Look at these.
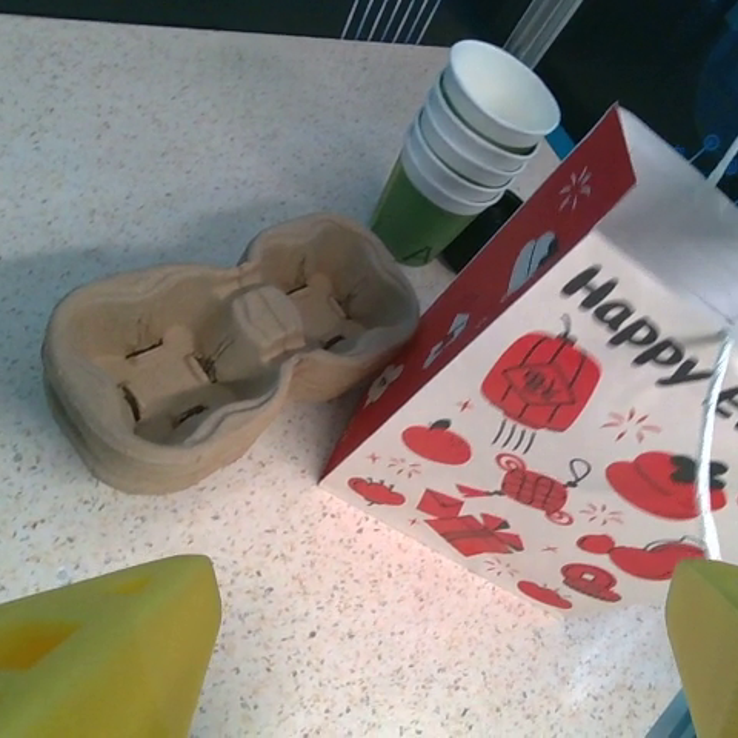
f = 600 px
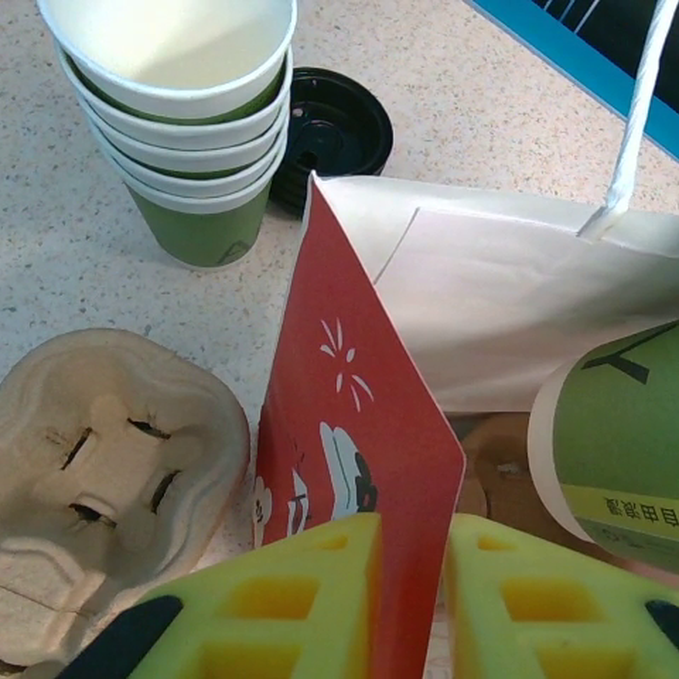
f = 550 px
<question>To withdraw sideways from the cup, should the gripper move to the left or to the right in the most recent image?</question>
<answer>right</answer>
